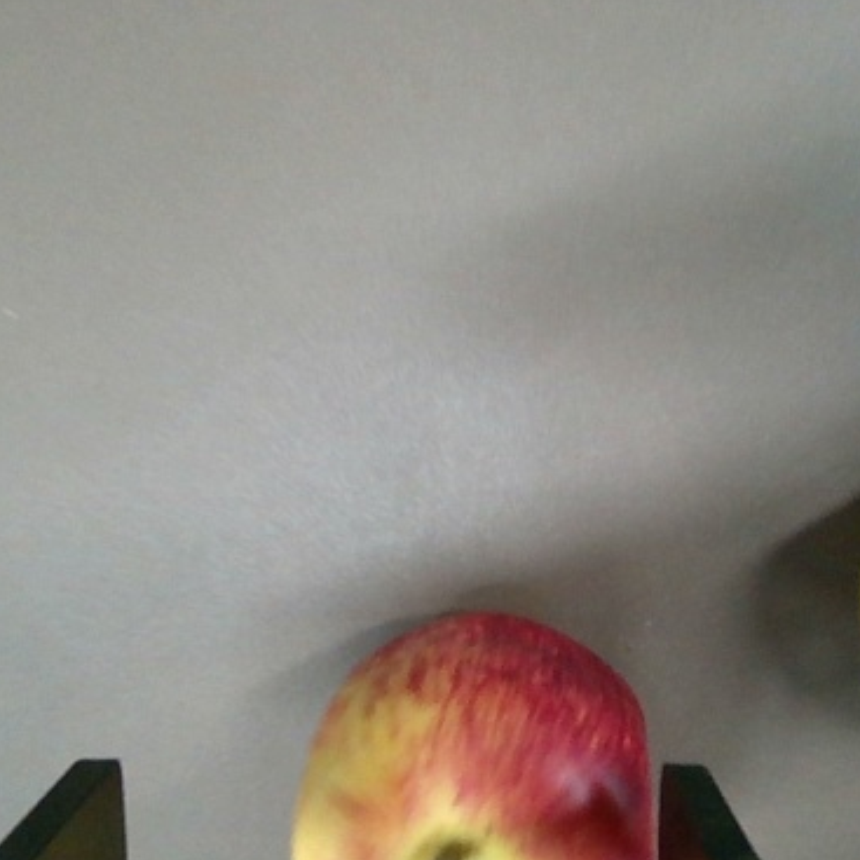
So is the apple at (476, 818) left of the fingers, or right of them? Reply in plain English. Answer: The apple at (476, 818) is positioned to the gripper's right.
